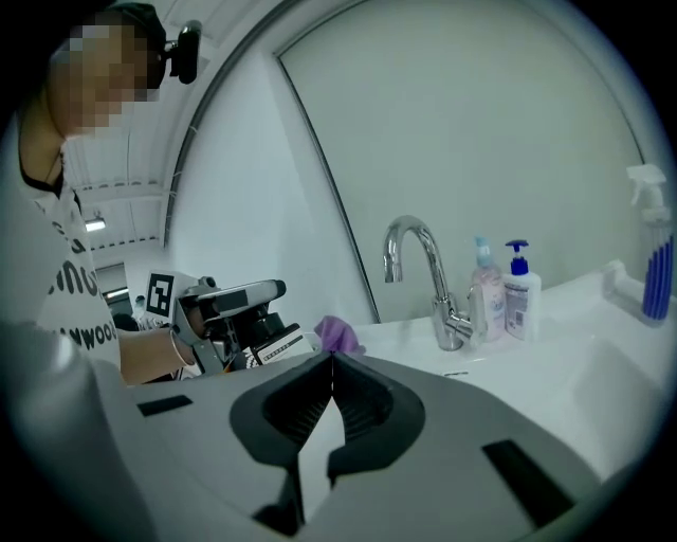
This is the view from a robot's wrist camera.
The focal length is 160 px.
Pixel column 230, row 355 and pixel column 349, row 333: distance?
[A] 0.059 m
[B] 0.128 m
[C] 0.278 m
[C]
Pixel column 416, row 144 and pixel column 412, row 228: which one is nearer to the camera?
[A] pixel column 412, row 228
[B] pixel column 416, row 144
[A]
Which of these is closer to the viewer: pixel column 331, row 254 or pixel column 230, row 355?
[A] pixel column 331, row 254
[B] pixel column 230, row 355
[B]
